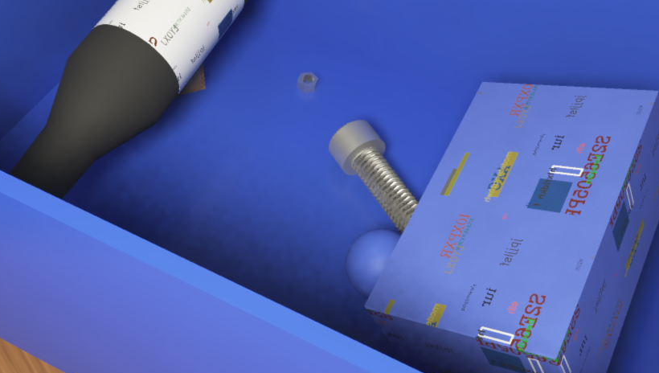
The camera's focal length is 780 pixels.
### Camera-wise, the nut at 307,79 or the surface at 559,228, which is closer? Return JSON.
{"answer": "surface at 559,228"}

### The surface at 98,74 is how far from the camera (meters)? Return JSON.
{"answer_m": 0.415}

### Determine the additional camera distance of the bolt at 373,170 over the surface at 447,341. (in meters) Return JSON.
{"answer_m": 0.114}

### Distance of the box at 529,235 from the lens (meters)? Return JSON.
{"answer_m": 0.359}

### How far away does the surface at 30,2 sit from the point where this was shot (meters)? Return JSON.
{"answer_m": 0.468}

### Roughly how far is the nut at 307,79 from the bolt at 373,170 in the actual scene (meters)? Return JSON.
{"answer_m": 0.104}

